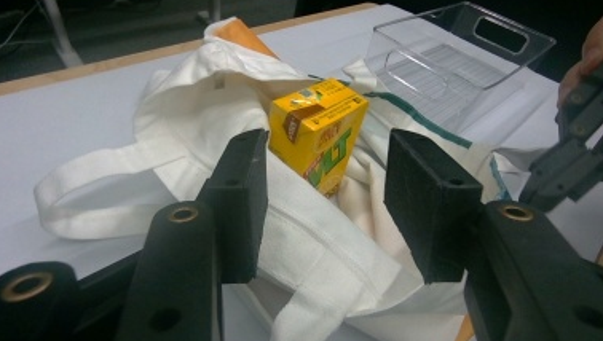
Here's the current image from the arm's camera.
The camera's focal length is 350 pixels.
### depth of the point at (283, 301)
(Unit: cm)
24.9 cm

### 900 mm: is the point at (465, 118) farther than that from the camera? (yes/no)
No

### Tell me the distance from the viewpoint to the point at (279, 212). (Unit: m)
0.177 m

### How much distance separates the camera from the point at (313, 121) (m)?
0.230 m

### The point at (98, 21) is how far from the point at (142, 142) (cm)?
197.5 cm

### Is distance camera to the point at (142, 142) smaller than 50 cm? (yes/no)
Yes

